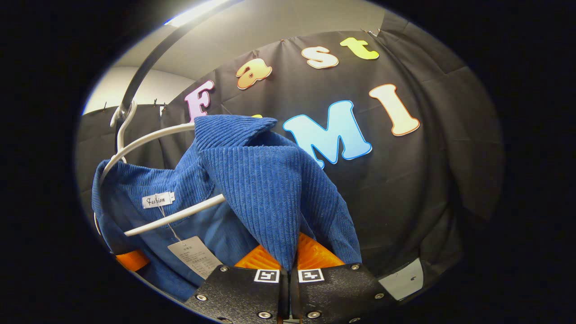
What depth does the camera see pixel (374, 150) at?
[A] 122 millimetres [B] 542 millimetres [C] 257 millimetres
[B] 542 millimetres
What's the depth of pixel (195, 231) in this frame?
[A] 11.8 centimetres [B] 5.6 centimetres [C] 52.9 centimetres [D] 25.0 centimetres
[A] 11.8 centimetres
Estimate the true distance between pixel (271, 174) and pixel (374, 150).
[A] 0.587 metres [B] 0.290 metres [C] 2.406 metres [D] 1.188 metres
[A] 0.587 metres
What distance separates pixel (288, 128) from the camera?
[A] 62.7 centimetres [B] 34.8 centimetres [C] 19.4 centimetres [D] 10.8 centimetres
[A] 62.7 centimetres
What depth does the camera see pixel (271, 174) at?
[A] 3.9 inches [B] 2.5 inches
[A] 3.9 inches
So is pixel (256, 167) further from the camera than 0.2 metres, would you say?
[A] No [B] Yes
[A] No
